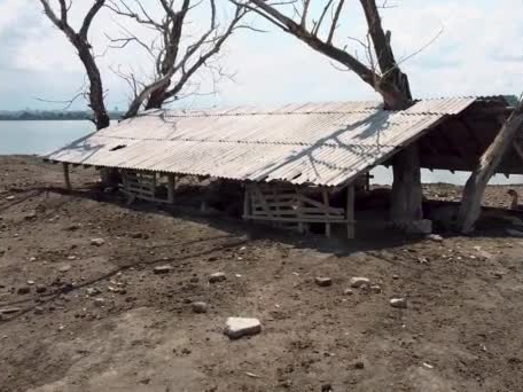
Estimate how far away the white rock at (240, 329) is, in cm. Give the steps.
Opposite edges: (223, 327), (262, 327)
Real size: about 37.7 cm
Apparent size = 262 - 223 = 39 px
Focal length: about 620 px
Depth = focal length * real size / apparent size = 620 * 37.7 / 39 = 599.3 cm
